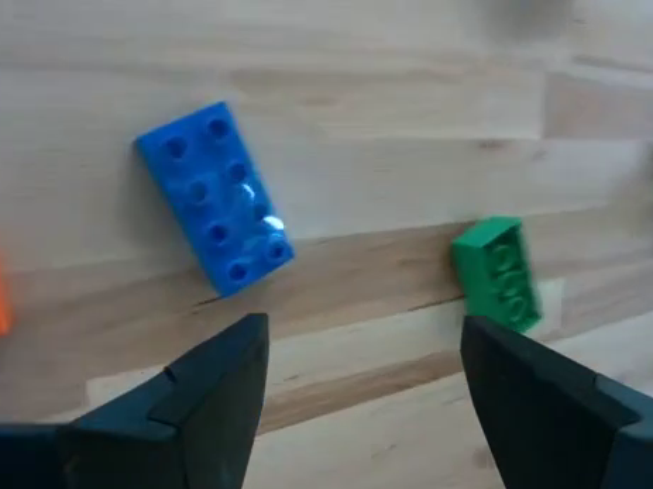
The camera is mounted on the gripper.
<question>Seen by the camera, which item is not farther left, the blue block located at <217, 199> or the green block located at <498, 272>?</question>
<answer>the green block</answer>
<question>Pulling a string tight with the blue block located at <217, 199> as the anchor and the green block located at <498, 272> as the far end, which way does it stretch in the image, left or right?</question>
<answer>right</answer>
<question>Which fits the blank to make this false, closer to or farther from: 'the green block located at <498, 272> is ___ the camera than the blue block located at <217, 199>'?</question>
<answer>closer to</answer>
